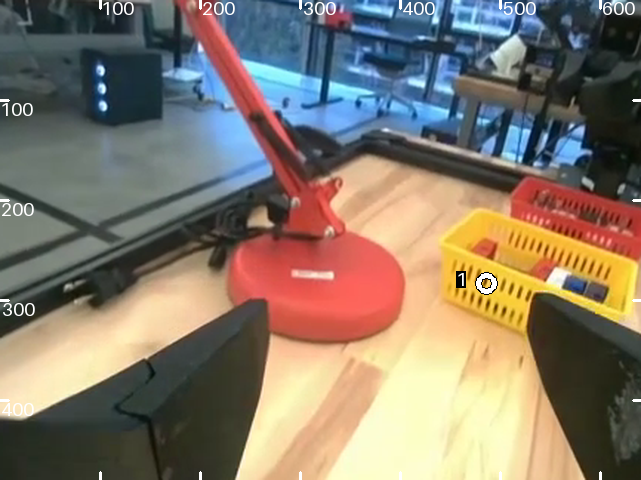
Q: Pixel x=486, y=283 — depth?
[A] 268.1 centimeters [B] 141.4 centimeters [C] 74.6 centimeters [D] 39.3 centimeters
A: D
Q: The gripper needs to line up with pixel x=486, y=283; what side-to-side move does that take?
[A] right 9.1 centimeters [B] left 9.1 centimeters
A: A
